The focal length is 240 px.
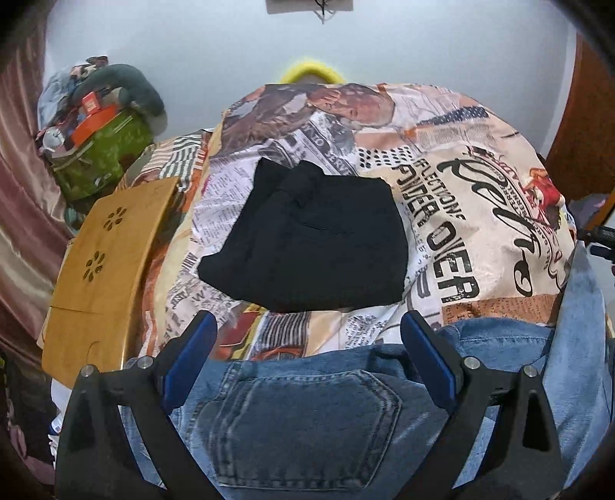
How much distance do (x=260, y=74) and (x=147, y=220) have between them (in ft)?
3.388

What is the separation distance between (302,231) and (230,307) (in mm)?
145

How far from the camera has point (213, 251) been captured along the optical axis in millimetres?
320

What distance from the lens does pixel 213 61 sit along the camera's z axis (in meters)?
0.870

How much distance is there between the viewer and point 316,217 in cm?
35.0

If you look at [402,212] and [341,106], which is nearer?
[402,212]

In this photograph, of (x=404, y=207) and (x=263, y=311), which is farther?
(x=404, y=207)

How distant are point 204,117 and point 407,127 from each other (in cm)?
119.4

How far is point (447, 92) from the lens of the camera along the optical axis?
41.8cm

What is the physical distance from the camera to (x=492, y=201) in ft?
0.793

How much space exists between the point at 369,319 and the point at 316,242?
0.126m

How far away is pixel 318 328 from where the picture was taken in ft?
0.858

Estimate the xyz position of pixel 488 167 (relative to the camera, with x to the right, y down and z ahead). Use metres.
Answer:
(0.292, -0.131, 0.284)

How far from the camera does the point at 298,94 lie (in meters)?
0.460

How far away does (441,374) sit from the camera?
0.066 metres

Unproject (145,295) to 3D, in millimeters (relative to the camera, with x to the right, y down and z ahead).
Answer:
(-292, 85, 341)

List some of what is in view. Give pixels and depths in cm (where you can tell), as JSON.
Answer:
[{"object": "green bag", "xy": [102, 154]}, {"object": "blue jeans", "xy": [307, 415]}, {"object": "folded black garment", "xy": [311, 235], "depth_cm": 33.1}, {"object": "yellow wooden board", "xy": [103, 269]}, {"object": "newspaper-print bedspread", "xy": [480, 192], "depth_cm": 25.5}]

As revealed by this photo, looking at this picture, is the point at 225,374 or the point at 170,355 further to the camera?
the point at 225,374
